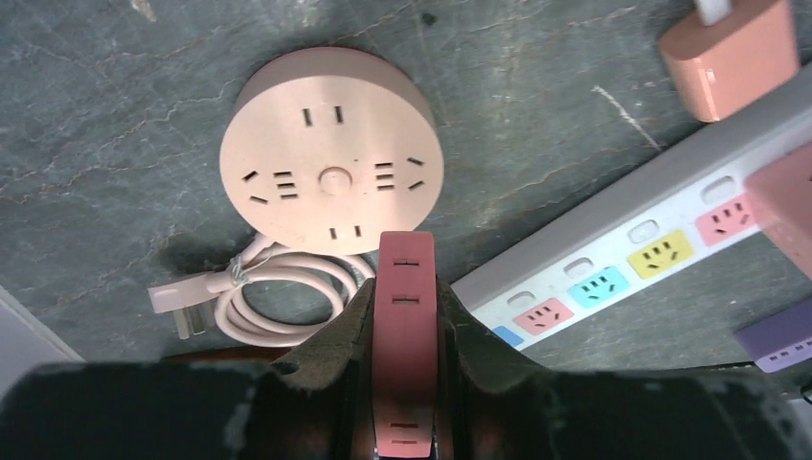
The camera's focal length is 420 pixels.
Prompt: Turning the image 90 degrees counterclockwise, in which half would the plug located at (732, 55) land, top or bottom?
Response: top

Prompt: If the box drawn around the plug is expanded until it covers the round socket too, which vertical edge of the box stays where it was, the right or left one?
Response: right

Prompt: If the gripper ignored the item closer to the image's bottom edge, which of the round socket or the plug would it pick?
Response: the plug

